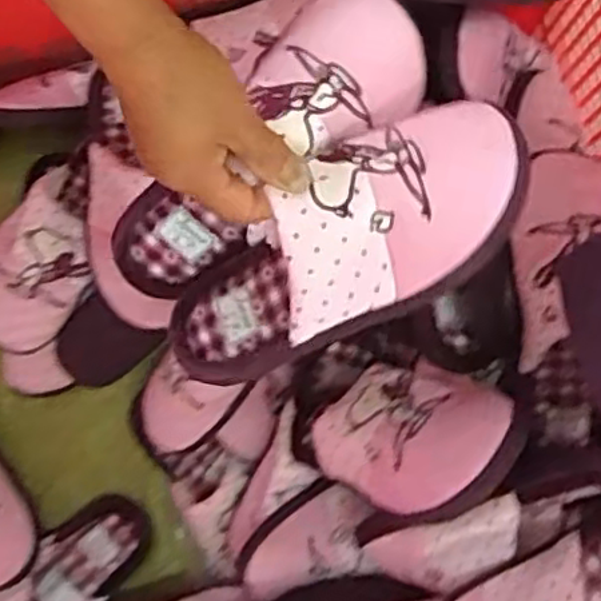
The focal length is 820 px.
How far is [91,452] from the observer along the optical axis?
0.835 m

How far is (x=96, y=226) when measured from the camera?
2.315 ft

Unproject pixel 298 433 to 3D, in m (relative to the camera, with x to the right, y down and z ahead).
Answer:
(-0.002, 0.114, 0.726)

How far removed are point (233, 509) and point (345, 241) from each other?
16.07 inches

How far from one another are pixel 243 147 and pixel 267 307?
120mm

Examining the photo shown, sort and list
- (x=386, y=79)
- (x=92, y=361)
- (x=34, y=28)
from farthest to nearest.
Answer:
(x=92, y=361) → (x=34, y=28) → (x=386, y=79)

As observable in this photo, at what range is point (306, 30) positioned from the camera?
0.468 metres

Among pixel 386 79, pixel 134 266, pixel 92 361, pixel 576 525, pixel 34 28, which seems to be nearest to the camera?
pixel 386 79

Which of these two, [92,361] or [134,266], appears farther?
[92,361]

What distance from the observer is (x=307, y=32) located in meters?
0.467

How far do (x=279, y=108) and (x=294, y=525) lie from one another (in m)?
0.386

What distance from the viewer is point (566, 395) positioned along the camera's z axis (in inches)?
24.58

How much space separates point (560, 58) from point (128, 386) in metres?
0.527

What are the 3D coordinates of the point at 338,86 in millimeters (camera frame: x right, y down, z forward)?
(22, -123, 460)

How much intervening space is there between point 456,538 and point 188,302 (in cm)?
24.8

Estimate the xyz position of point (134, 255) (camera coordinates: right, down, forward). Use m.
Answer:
(-0.110, -0.030, 0.543)

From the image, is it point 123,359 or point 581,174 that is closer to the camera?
point 581,174

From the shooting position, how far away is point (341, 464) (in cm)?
61.2

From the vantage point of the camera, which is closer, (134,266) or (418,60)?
(418,60)

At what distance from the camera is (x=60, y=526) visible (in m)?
0.819

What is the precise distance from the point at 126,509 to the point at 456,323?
0.387m

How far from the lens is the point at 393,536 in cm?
61.7

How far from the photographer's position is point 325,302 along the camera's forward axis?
46.3 centimetres
